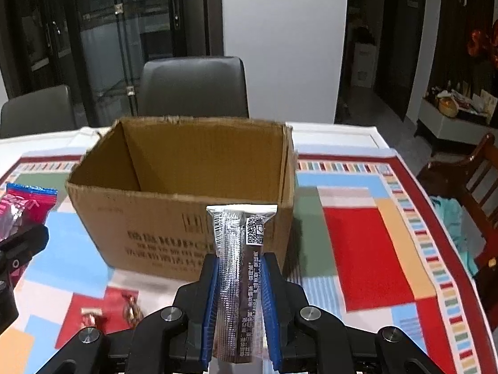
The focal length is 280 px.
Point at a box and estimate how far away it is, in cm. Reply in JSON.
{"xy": [157, 178], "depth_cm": 41.1}
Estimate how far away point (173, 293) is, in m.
0.32
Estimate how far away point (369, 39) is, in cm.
284.6
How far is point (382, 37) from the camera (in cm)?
264.6
